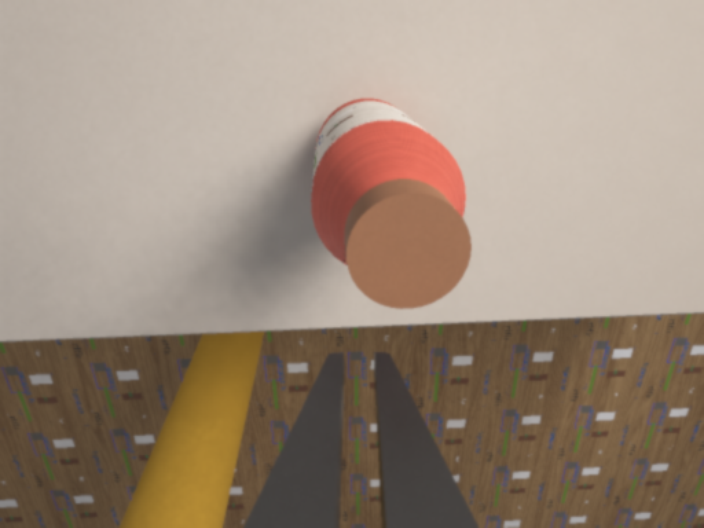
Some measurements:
- From the gripper's perspective, how far above or below its aim is the bottle at pixel 395,216 in centimetres? Roughly is fine. Answer in a sentence.
- In the gripper frame, the vertical correction needed to align with the bottle at pixel 395,216 is 3 cm up.
- gripper-frame offset to point 631,63 in centimetres? Roughly is fine. Answer in a sentence.
- Relative to the gripper's fingertips, point 631,63 is positioned 13 cm right, 6 cm up and 14 cm forward.
- In this picture, how far from the camera is the bottle at pixel 395,216 in centimetres? Roughly is fine. Answer in a sentence.
- The bottle at pixel 395,216 has a depth from the camera of 11 cm.
- Ignoring left-right and up-down, how far ahead of the fingers along the gripper's axis is point 656,63 in centimetres? Roughly is fine. Answer in a sentence.
- The remaining forward travel before the fingers are even with point 656,63 is 14 cm.
- My hand camera: how far up or down to point 656,63 from my aim in centimetres? Roughly is fine. Answer in a sentence.
- In the gripper's frame, point 656,63's up/down displacement from the approach line is 6 cm up.
- Can you tell how far point 164,191 is from the camera in centimetres? Roughly is fine. Tell me briefly.
- Point 164,191 sits 23 cm from the camera.
